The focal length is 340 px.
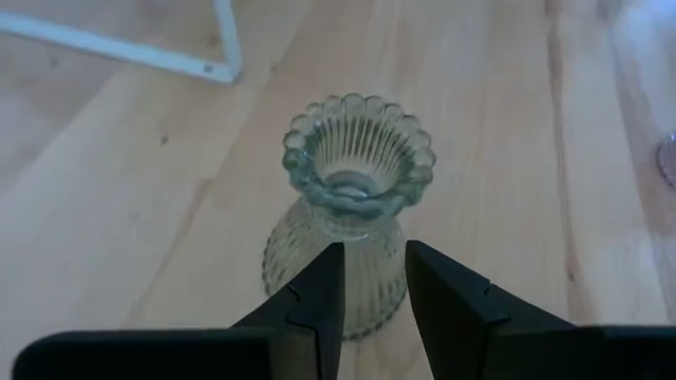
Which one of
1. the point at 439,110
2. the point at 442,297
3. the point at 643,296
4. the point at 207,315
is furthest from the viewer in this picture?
the point at 439,110

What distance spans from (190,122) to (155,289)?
0.095 metres

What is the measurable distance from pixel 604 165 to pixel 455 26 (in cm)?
14.6

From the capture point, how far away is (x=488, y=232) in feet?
0.580

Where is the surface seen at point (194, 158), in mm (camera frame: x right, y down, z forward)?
(-79, -19, 184)

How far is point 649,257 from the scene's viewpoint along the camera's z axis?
7.00 inches

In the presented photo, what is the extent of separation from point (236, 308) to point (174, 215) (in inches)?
2.22

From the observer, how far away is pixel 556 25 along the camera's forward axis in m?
0.280

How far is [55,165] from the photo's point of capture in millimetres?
174

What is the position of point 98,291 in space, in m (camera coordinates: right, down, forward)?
(-0.105, 0.043, 0.146)

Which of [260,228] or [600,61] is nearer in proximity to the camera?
[260,228]

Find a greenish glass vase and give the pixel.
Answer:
[349,211]

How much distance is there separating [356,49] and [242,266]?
16.9 cm

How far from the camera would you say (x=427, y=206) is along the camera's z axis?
182 mm

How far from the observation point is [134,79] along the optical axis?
0.679 feet

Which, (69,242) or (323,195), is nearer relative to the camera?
(323,195)

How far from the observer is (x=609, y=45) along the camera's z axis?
10.72 inches

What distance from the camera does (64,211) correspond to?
162mm
